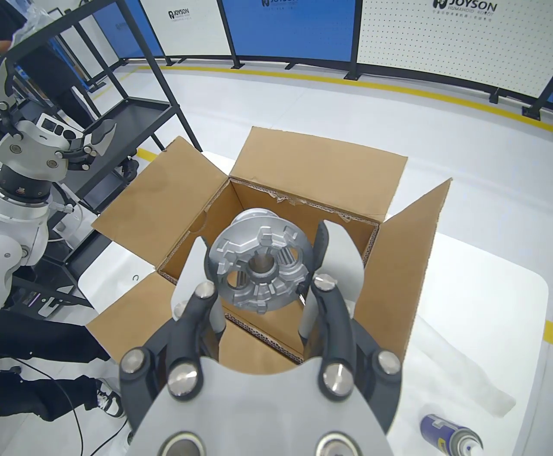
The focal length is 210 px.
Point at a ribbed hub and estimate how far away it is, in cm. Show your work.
Location: (259, 267)
Edges: (236, 306), (283, 218)
Apparent span = √((283 − 236)² + (306 − 218)²) = 100 px
Real span ≈ 5.2 cm
Distance = focal length × real span / apparent span = 210 × 5.2 / 100 = 10.9 cm
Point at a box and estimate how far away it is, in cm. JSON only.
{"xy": [328, 172], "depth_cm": 35.6}
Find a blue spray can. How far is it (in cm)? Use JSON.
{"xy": [449, 435], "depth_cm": 24.2}
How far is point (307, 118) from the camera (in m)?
1.705
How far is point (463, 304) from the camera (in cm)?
36.9
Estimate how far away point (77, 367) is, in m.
1.058
